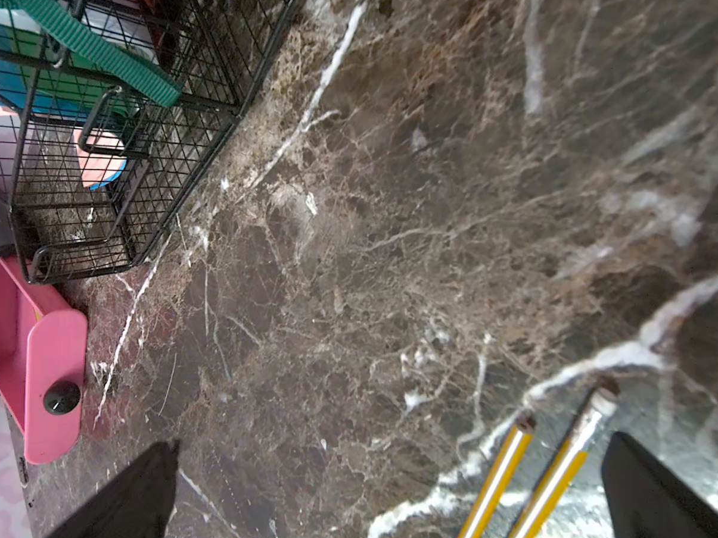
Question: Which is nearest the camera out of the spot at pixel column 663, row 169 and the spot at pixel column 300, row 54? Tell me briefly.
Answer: the spot at pixel column 663, row 169

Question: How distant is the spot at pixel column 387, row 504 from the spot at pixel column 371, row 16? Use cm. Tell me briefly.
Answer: Straight line: 21.1 cm.

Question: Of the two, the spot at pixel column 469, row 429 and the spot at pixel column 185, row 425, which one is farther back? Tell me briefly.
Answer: Farther: the spot at pixel column 185, row 425

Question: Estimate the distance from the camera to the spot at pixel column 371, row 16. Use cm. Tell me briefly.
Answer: Roughly 17.0 cm.

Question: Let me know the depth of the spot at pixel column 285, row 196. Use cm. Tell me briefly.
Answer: Close to 21.9 cm.

